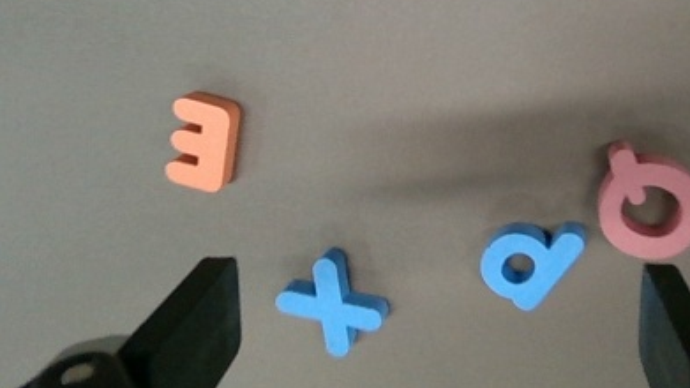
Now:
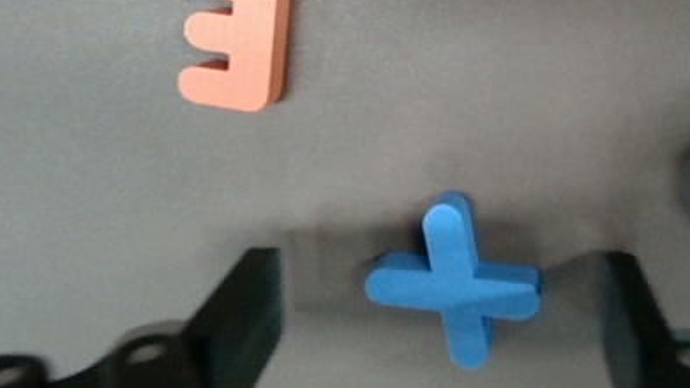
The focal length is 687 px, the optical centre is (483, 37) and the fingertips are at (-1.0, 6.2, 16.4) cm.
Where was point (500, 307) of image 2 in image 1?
[357, 322]
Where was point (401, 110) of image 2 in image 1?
[306, 196]
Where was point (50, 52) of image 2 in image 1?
[81, 142]
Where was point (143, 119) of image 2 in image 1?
[140, 189]
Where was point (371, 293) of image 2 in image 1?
[279, 305]
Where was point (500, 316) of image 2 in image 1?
[357, 327]
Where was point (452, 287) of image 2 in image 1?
[329, 307]
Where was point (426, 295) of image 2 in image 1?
[313, 310]
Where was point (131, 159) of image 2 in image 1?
[131, 210]
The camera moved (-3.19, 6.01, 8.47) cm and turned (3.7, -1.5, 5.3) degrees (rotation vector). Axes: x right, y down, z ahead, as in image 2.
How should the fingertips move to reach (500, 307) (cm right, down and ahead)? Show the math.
Match in image 1: (357, 322)
Lens distortion: small
Corrected for the turn = (357, 322) rotated by (-3.7, 1.5, -5.3) degrees = (402, 384)
Disparity in x = 402 − 500 = -98 px
Pixels from centre = 402 − 483 = -81 px
Depth = (focal length × move right − pixels from centre × move ahead) / disparity = (687 × (-3.19) − (-81) × 8.47) / (-98) = (-2191.53 − (-686.07)) / (-98) = -1505.46 / (-98) = 15.4 cm
Right of the camera = (x − centre x) × depth / focal length = (500 − 483) × 15.4 / 687 = 0.4 cm
Down from the camera = (y − centre y) × depth / focal length = (307 − 37) × 15.4 / 687 = 6.1 cm
Offset = (right, down, depth) − fingertips = (0.4, 6.1, 15.4) − (-1.0, 6.2, 16.4) = (1.4, -0.1, -1.0) cm
Between the fingers? yes
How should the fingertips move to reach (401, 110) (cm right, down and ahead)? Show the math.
Match in image 1: (306, 196)
Lens distortion: small
Corrected for the turn = (306, 196) rotated by (-3.7, 1.5, -5.3) degrees = (340, 257)
Disparity in y = 257 − 110 = 147 px
Pixels from centre = 257 − 37 = 220 px
Depth = (focal length × move down − pixels from centre × move ahead) / disparity = (687 × 6.01 − 220 × 8.47) / 147 = (4128.87 − 1863.4) / 147 = 2265.47 / 147 = 15.4 cm
Right of the camera = (x − centre x) × depth / focal length = (401 − 483) × 15.4 / 687 = -1.8 cm
Down from the camera = (y − centre y) × depth / focal length = (110 − 37) × 15.4 / 687 = 1.6 cm
Offset = (right, down, depth) − fingertips = (-1.8, 1.6, 15.4) − (-1.0, 6.2, 16.4) = (-0.8, -4.6, -1.0) cm
Between the fingers? no
